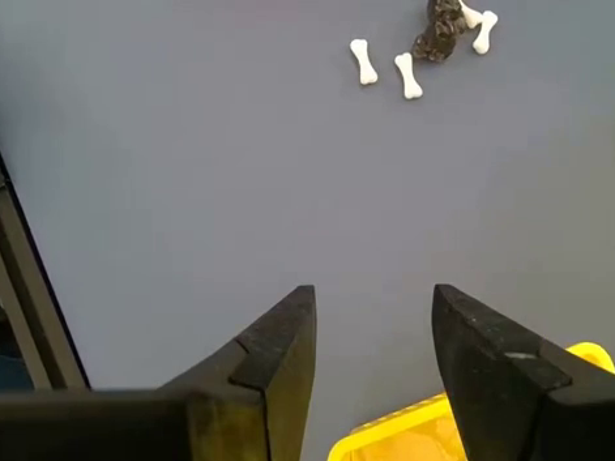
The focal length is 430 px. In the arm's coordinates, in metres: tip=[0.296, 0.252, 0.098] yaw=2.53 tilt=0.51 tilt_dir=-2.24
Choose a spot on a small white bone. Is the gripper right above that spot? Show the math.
Small white bone: pixel (358, 45)
Where the gripper would land: (353, 302)
Gap right in the picture ≈ 0.003 m
Gap up in the picture ≈ 0.137 m
Picture right, in the arm's axes = (cos(yaw), sin(yaw)) = (cos(2.53), sin(2.53)) = (-0.819, 0.574)
Picture up, in the arm's axes = (-sin(yaw), cos(yaw)) = (-0.574, -0.819)
Move = gap right × picture right + gap up × picture up = 0.003 × (-0.819, 0.574) + 0.137 × (-0.574, -0.819) = (-0.081, -0.110) m
Goal = tip + move = (0.296, 0.252) + (-0.081, -0.110) = (0.215, 0.142) m
Distance to move = √((-0.081)² + (-0.110)²) = 0.137 m
Lined up (within 0.02 m)? 0.137 ≥ 0.02, so no
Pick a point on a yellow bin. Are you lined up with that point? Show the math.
Yellow bin: pixel (408, 442)
Where the gripper would land: (353, 302)
Gap right in the picture ≈ 0.027 m
Gap up in the picture ≈ -0.066 m
Picture right, in the arm's axes = (cos(yaw), sin(yaw)) = (cos(2.53), sin(2.53)) = (-0.819, 0.574)
Picture up, in the arm's axes = (-sin(yaw), cos(yaw)) = (-0.574, -0.819)
Move = gap right × picture right + gap up × picture up = 0.027 × (-0.819, 0.574) + (-0.066) × (-0.574, -0.819) = (0.016, 0.070) m
Goal = tip + move = (0.296, 0.252) + (0.016, 0.070) = (0.312, 0.322) m
Distance to move = √(0.016² + 0.070²) = 0.072 m
Lined up (within 0.02 m)? 0.072 ≥ 0.02, so no
